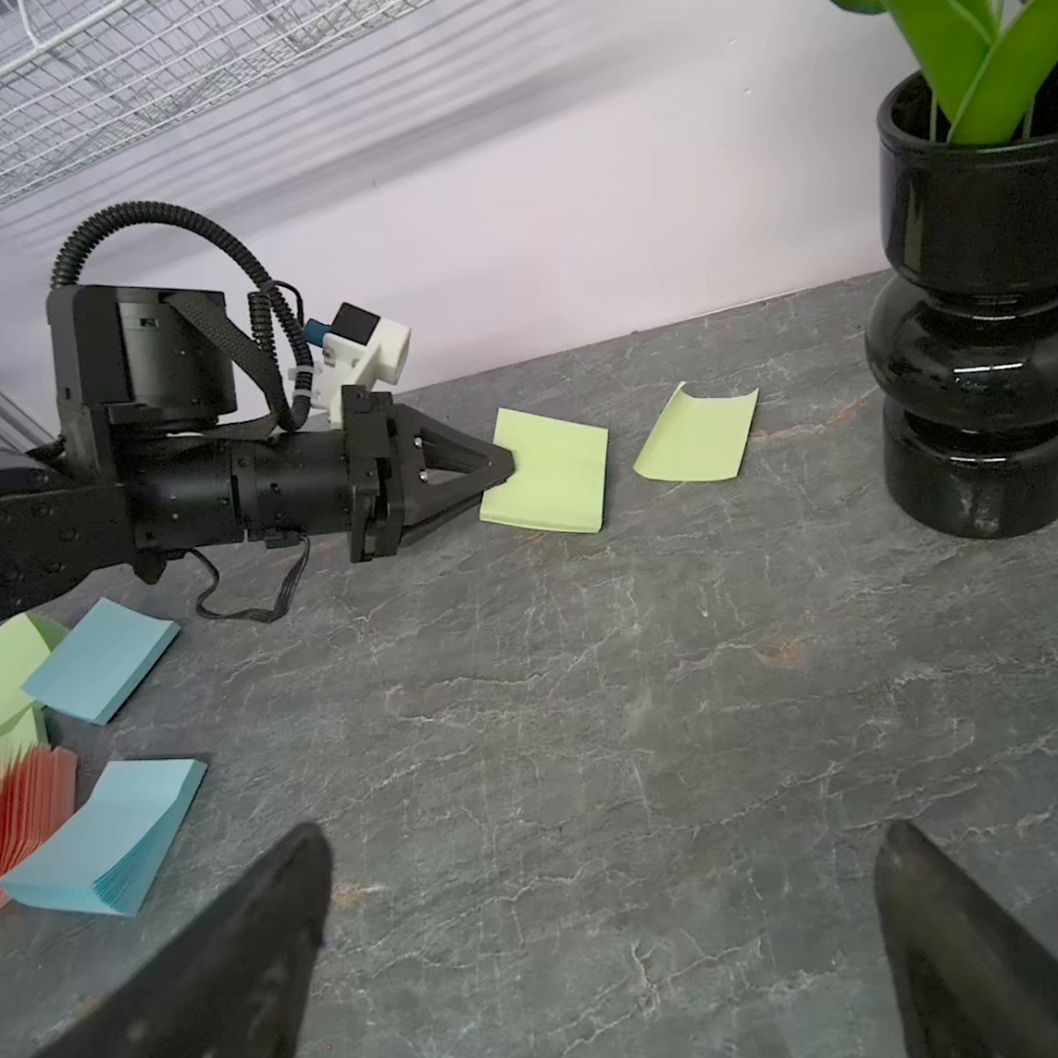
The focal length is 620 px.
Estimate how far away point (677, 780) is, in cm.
28.2
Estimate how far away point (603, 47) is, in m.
0.416
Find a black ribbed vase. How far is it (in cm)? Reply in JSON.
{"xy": [1008, 318], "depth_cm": 24.2}
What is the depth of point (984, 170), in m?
0.199
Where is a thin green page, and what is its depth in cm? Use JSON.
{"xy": [693, 449], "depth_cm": 41.8}
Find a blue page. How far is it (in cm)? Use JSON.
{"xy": [94, 669], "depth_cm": 45.7}
